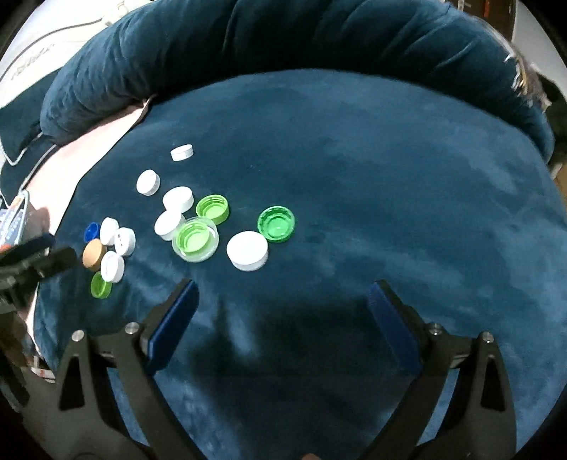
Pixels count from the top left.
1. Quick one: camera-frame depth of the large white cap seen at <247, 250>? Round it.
0.16 m, roughly.
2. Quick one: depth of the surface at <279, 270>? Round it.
0.16 m, roughly.
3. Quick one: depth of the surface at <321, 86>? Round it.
0.31 m, roughly.
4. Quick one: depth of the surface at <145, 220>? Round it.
0.20 m, roughly.
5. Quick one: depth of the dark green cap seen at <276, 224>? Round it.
0.18 m, roughly.
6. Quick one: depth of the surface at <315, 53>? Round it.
0.28 m, roughly.
